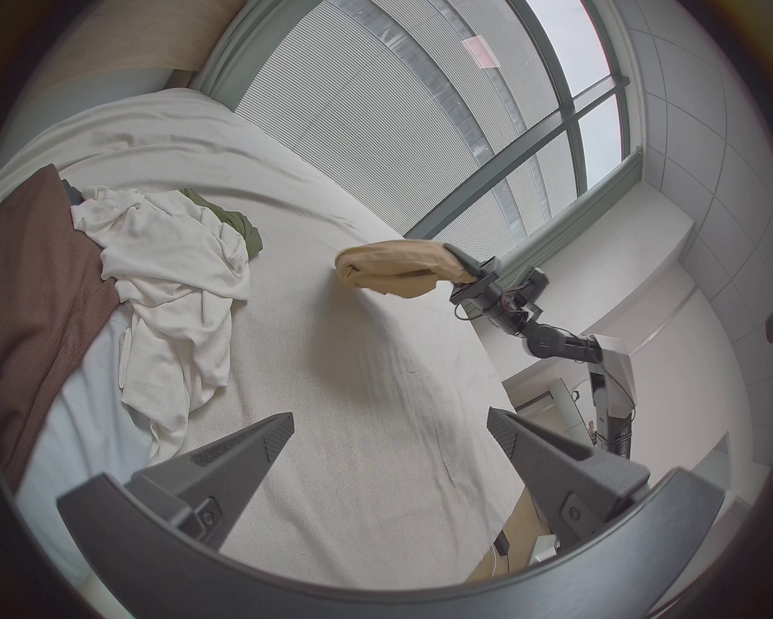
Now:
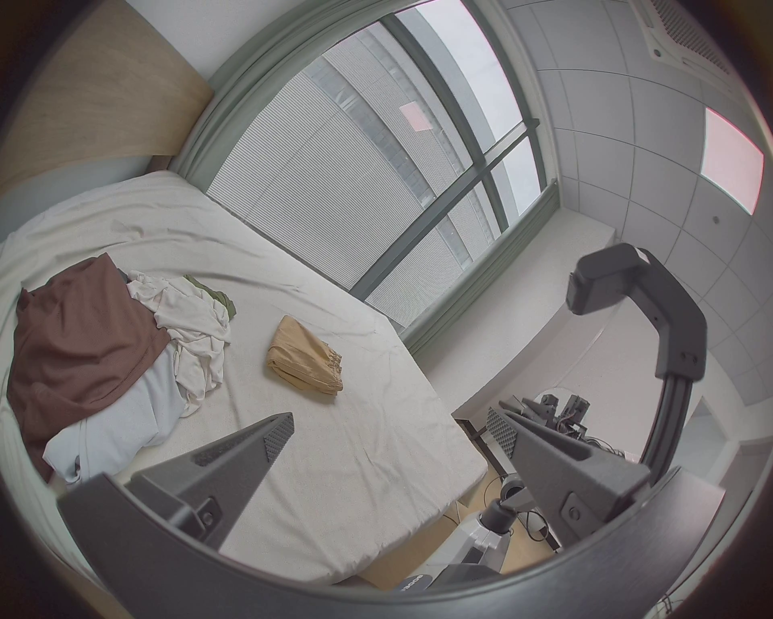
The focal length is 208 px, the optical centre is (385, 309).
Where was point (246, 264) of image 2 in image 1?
[284, 185]
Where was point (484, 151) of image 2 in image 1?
[572, 97]
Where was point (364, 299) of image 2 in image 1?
hidden
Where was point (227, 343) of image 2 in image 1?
[241, 302]
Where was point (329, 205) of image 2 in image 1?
[389, 129]
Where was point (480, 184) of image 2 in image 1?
[565, 132]
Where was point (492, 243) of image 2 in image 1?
[568, 204]
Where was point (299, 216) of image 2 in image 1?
[352, 139]
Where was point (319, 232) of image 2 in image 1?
[375, 161]
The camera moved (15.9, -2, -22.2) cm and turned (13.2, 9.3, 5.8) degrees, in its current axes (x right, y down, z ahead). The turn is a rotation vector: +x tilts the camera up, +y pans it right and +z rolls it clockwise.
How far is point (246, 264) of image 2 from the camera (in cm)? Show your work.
Same point in image 1: (284, 185)
Lens distortion: too large to triangulate
Depth by eye ≈ 74.2 cm
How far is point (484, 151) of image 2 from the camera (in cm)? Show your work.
Same point in image 1: (572, 97)
Lens distortion: too large to triangulate
Depth by eye ≈ 150.8 cm
